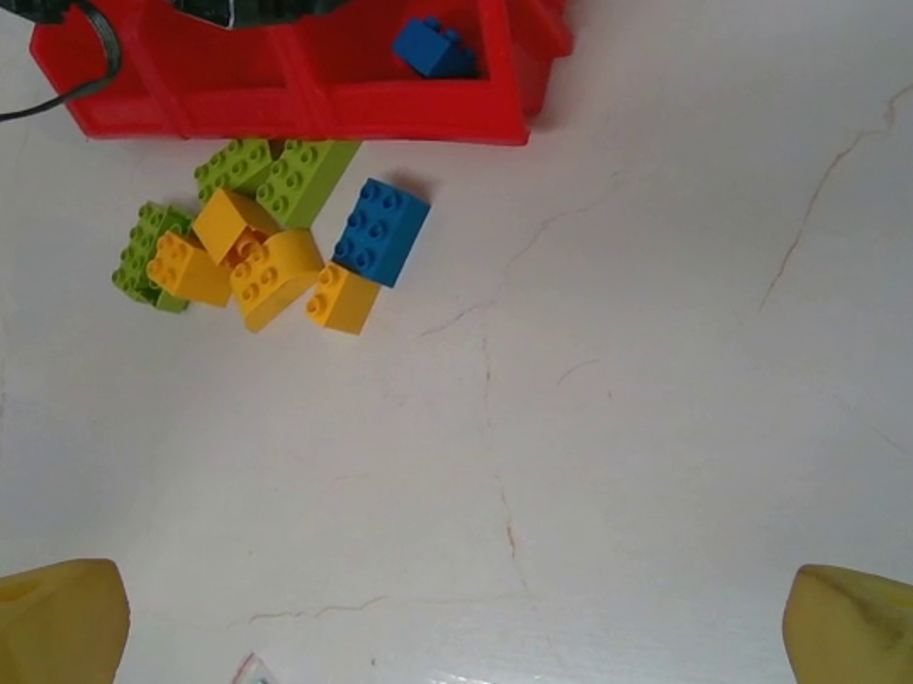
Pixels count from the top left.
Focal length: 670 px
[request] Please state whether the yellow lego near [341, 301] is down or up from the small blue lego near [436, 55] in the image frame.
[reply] down
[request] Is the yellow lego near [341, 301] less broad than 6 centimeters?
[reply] yep
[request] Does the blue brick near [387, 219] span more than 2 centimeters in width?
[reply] yep
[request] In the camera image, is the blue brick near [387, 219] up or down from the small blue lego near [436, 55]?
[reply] down
